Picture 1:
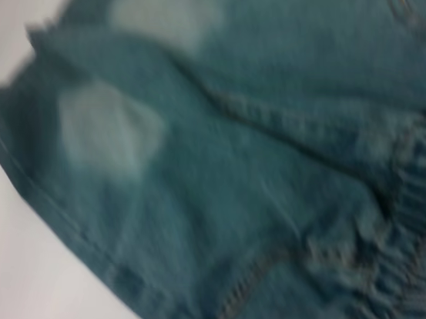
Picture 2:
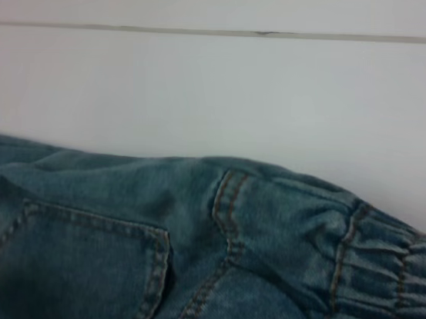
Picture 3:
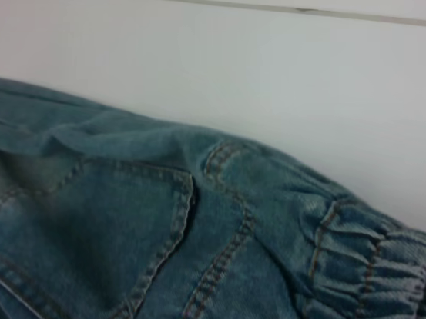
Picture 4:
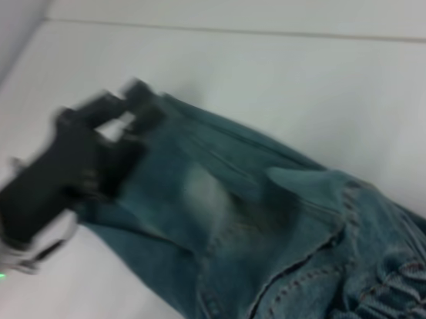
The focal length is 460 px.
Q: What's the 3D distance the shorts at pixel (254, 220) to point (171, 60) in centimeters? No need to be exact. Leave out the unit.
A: 28
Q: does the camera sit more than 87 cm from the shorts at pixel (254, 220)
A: No
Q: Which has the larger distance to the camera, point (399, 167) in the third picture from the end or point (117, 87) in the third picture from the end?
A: point (117, 87) in the third picture from the end
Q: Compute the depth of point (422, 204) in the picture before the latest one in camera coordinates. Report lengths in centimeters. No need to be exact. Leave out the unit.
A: 26
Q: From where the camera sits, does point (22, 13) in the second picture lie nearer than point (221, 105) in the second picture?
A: No
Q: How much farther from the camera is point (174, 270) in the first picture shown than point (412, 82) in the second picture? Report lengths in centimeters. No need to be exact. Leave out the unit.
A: 8
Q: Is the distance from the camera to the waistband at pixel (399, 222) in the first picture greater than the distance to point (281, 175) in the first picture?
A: No
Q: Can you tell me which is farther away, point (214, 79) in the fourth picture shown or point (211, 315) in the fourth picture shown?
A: point (214, 79) in the fourth picture shown
